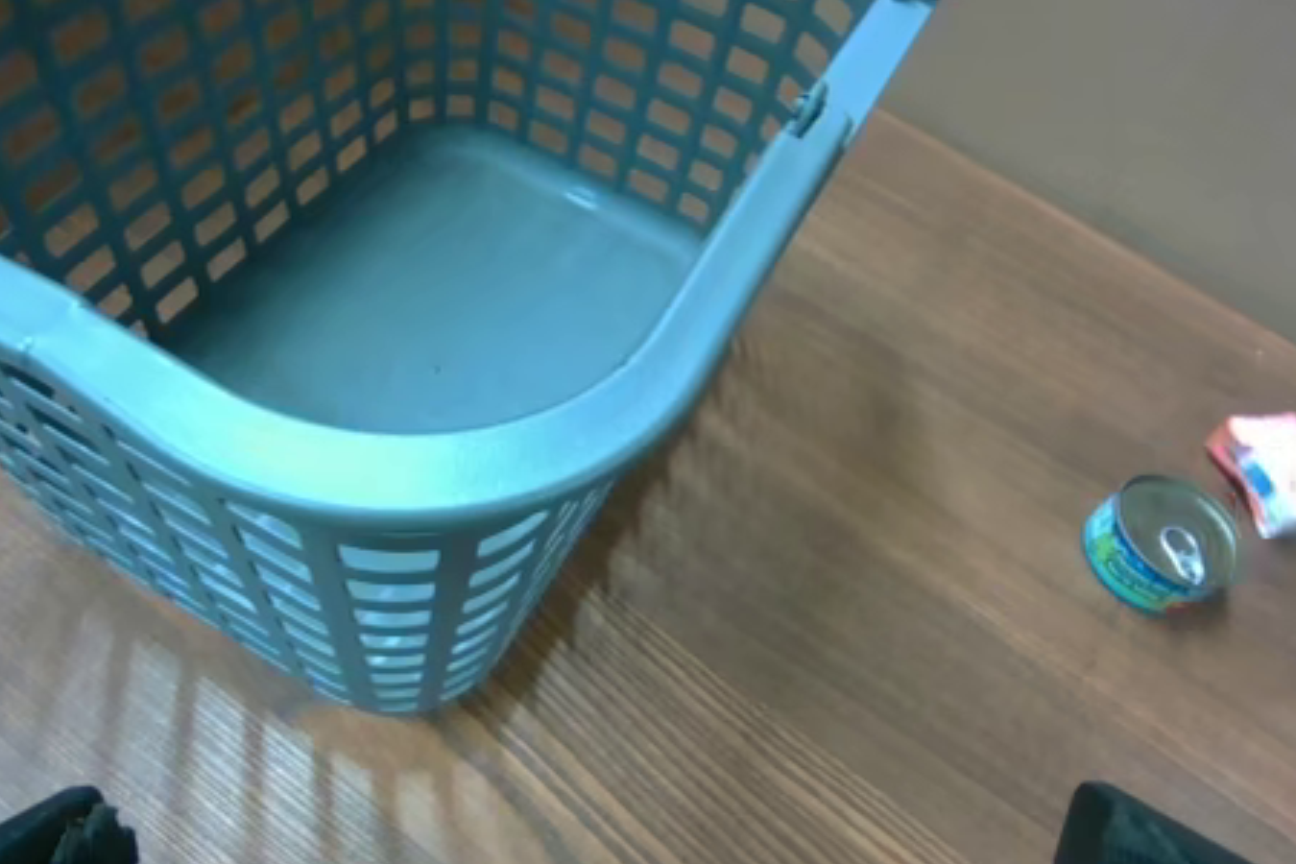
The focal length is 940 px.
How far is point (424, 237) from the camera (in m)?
0.55
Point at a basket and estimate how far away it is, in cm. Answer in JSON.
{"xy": [306, 254], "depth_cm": 51.8}
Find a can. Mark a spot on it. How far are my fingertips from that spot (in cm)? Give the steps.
Where the fingertips would meet: at (583, 836), depth: about 9.5 cm
Can: at (1156, 531), depth: about 51.5 cm
Forward = object depth - fingertip depth = 51.5 - 9.5 = 42.0 cm
Right of the fingertips: about 31.3 cm
Down from the fingertips: about -1.9 cm
Straight-line distance = sqrt(forward^2 + right^2 + down^2) = sqrt(42.0^2 + 31.3^2 + (-1.9)^2) = 52.4 cm
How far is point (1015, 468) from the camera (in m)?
0.56
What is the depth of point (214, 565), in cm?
28.9
